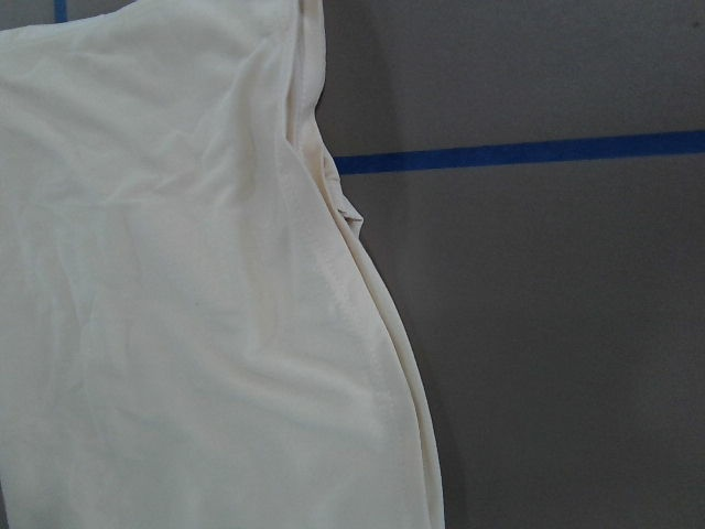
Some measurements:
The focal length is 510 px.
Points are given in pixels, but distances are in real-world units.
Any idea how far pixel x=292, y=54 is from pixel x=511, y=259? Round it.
approx. 0.16 metres

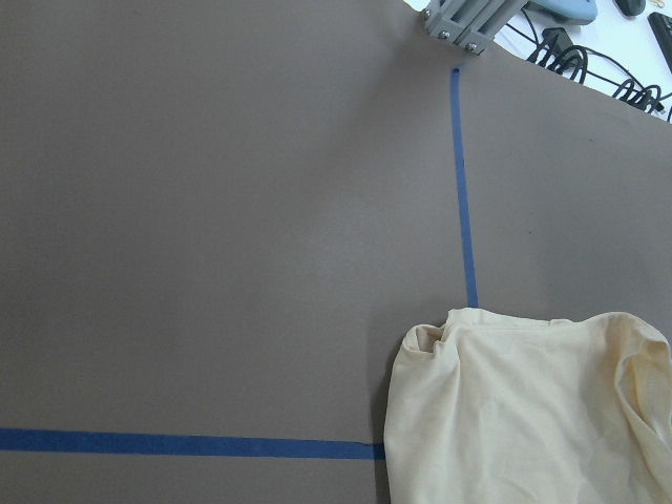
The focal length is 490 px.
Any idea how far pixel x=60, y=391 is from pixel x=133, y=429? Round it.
approx. 0.04 metres

